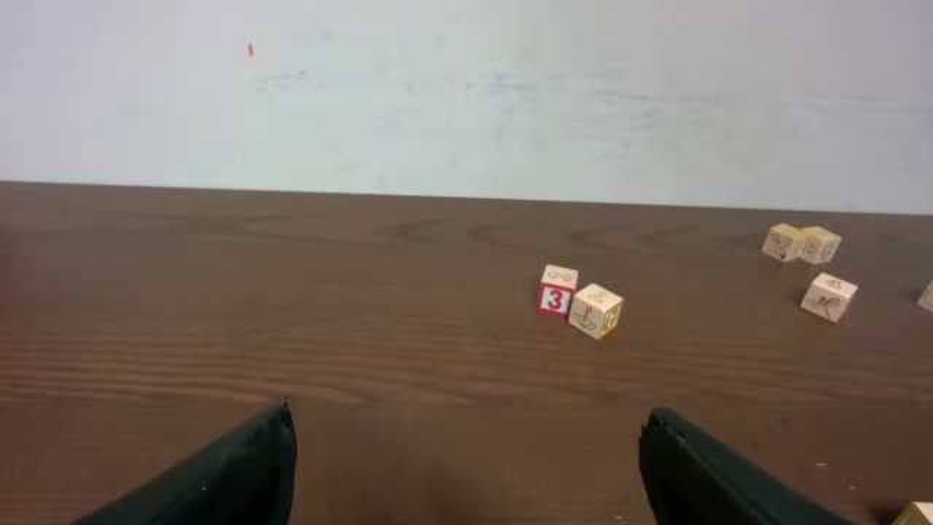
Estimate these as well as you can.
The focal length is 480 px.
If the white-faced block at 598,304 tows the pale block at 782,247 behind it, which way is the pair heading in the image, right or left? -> left
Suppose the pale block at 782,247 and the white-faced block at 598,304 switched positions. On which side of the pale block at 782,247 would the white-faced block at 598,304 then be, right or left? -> right
